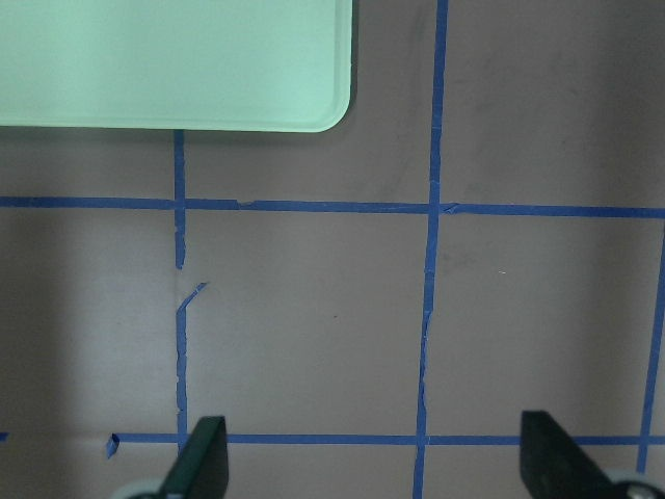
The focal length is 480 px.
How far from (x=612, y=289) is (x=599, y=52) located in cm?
22.8

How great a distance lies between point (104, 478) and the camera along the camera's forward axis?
0.487 meters

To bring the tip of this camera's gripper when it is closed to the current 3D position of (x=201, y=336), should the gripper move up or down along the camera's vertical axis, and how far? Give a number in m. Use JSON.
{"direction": "down", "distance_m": 0.026}

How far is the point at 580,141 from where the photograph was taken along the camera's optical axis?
18.12 inches

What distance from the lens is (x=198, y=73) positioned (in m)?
0.440

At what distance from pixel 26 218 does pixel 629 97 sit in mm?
582

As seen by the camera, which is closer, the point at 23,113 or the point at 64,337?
the point at 23,113

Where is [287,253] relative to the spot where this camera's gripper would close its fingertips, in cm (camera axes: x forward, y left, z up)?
(30.5, 5.7, 5.6)

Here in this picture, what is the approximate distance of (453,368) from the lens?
1.588 feet

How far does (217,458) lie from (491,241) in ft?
1.278

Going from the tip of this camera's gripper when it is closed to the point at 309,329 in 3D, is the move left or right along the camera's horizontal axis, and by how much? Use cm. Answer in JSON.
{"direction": "left", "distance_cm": 3.7}

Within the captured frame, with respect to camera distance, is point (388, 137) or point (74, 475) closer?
point (388, 137)

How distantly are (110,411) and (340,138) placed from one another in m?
0.351

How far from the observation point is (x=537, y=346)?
483 millimetres

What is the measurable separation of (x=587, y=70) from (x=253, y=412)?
18.17 inches

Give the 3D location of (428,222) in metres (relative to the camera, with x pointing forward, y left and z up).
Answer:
(0.466, -0.091, 0.027)

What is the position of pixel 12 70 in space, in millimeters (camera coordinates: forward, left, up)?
(435, 292, 164)

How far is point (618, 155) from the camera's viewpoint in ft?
1.518

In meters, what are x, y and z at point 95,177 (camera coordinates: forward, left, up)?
(0.452, 0.224, 0.069)

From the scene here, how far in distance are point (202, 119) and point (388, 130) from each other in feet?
0.567

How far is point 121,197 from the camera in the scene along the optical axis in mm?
455

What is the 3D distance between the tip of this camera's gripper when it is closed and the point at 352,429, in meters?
0.351

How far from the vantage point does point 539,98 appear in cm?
45.4

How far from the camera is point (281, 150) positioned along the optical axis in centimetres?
45.4

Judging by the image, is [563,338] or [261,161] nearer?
[261,161]
